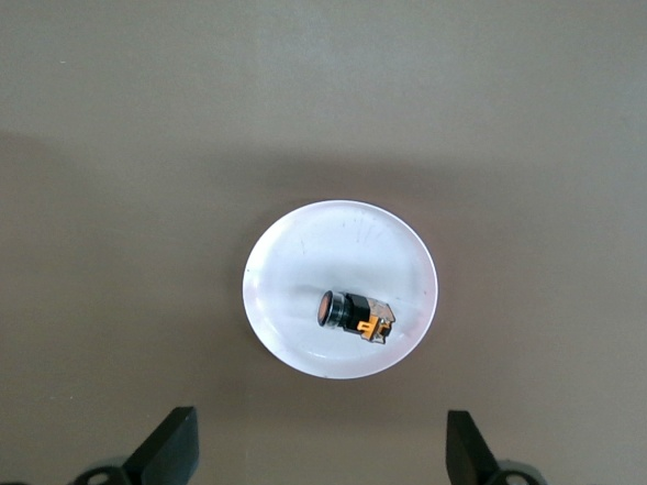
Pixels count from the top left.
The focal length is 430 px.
From the camera's view, does the gripper sit left or right of the orange switch?
Left
Would the gripper's fingertips pass the orange switch on a forward move of 400 millimeters? Write 1 for yes and 0 for no.
1
Does the round white plate at pixel x=338, y=288 lie within 20 millimeters of the gripper's line of approach? Write 1 for yes and 0 for no.
1
